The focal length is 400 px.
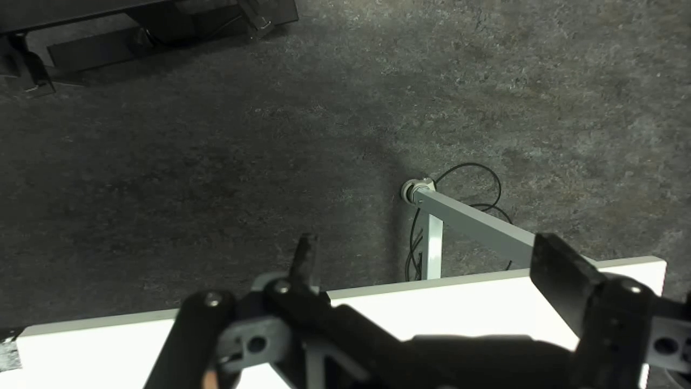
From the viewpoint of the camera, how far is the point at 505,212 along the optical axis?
4.673 ft

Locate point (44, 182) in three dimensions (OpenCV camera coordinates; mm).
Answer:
(-824, -36, 1079)

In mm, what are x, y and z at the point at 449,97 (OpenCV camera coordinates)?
(331, -316, 1279)

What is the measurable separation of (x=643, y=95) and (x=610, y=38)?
0.261m

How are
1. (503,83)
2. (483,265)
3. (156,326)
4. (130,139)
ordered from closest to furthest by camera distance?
(156,326) → (130,139) → (503,83) → (483,265)

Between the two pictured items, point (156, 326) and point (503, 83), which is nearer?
point (156, 326)

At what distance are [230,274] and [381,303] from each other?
87.1 centimetres

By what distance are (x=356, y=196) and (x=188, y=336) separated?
1.194 metres

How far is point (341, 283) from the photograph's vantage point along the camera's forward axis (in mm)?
1345

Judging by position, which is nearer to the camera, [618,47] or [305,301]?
[305,301]

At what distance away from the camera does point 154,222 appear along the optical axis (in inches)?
45.88

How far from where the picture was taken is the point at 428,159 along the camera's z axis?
1.311 meters

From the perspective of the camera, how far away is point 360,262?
4.402 ft

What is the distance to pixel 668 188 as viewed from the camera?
156.1cm

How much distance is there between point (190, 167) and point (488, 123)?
37.86 inches

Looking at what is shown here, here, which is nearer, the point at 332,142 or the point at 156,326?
the point at 156,326

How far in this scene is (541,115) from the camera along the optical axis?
4.488 feet

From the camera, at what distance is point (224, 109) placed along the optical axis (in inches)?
44.89

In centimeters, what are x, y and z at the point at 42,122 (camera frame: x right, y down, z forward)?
(-80.6, -19.2, 104.8)

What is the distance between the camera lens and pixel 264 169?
3.942 feet

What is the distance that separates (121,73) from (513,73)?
1182 millimetres

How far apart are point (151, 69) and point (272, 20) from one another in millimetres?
354

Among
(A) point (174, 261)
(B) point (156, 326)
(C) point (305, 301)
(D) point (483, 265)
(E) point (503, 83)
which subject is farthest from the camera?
(D) point (483, 265)
